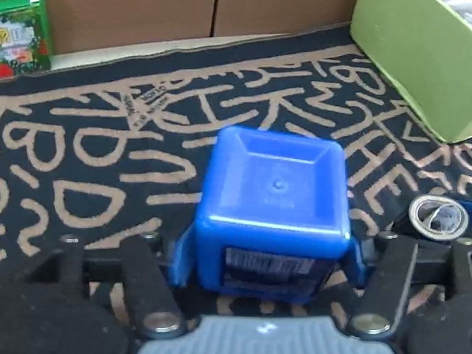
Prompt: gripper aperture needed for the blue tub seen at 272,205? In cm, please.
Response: Around 5.0cm across.

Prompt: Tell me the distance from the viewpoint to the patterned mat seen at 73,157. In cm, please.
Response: Roughly 18.3cm.

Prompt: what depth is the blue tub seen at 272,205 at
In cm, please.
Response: It's 11.8cm away.

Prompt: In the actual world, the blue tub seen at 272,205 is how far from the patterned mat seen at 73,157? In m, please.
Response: It's about 0.130m.

